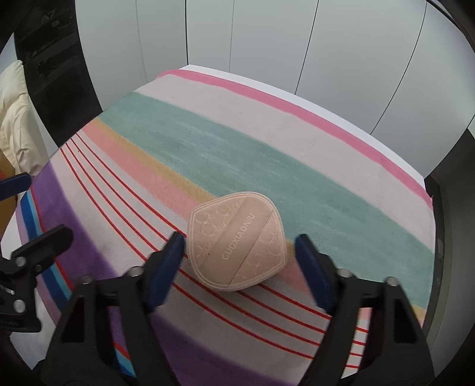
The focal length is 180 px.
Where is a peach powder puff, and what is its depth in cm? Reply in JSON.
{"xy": [237, 246], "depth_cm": 10.4}
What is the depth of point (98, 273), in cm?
10.8
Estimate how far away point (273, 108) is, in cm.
24.0
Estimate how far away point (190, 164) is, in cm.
17.6
